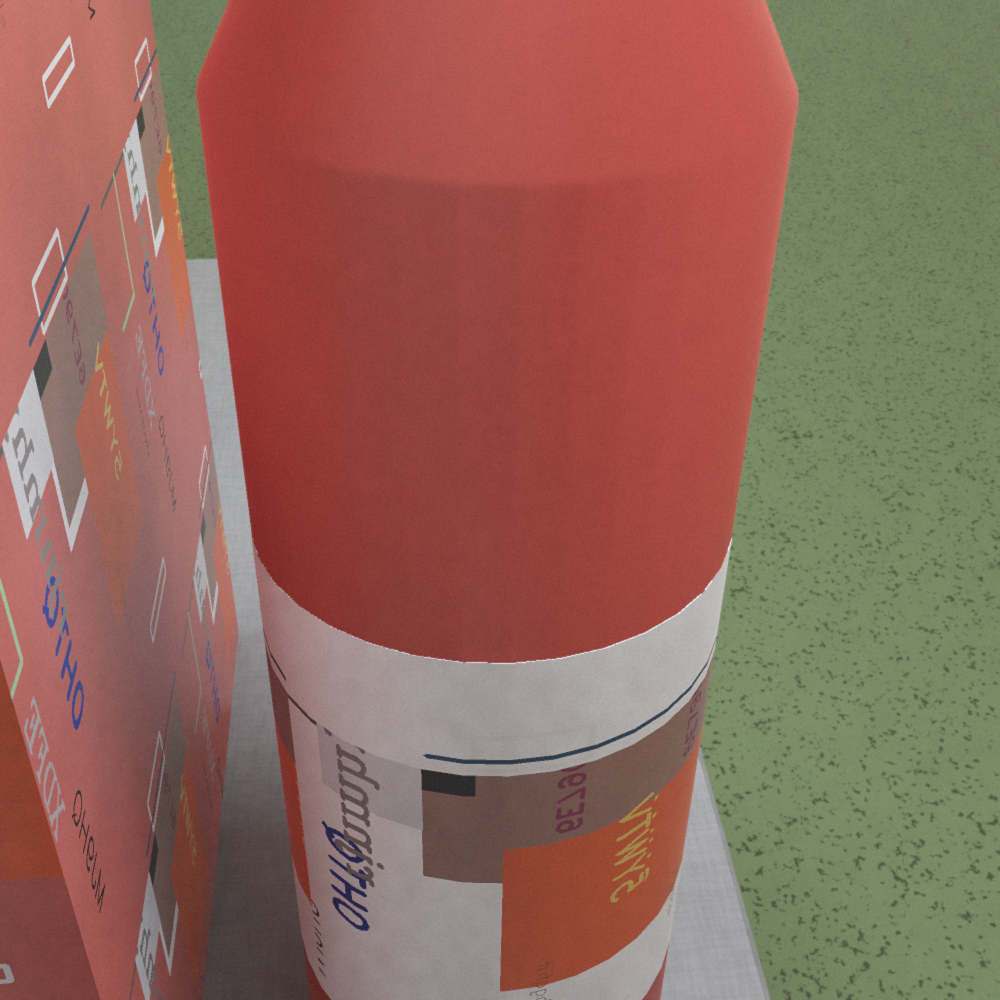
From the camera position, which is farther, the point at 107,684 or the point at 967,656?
the point at 967,656

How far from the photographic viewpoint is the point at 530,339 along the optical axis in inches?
6.29

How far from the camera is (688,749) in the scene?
23.4 centimetres

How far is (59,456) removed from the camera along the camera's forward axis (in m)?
0.199

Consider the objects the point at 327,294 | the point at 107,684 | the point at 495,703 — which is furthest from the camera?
the point at 107,684

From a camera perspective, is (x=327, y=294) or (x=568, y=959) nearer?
(x=327, y=294)

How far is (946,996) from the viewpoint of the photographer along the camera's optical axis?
1.104 metres

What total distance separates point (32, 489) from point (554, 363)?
3.18 inches

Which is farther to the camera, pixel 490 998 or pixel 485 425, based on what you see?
pixel 490 998

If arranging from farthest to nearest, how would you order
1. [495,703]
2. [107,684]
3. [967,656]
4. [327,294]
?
[967,656] → [107,684] → [495,703] → [327,294]

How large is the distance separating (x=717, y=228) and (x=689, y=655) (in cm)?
8.1

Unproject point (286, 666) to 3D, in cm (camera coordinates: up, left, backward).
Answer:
(-2.9, 3.8, -21.7)

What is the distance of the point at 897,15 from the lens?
3.985 metres

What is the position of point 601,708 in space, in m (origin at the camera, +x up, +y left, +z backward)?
(-0.034, -0.017, -0.203)

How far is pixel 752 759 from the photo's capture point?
1.333 metres

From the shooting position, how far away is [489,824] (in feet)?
0.701

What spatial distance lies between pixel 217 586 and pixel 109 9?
0.178 m

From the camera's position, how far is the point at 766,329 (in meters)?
2.162

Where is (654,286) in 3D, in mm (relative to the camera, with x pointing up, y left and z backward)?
(28, -20, -161)

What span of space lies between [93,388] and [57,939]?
0.095 m

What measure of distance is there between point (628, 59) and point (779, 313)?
2141mm

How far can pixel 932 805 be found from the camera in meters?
1.285

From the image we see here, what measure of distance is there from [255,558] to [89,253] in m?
0.065
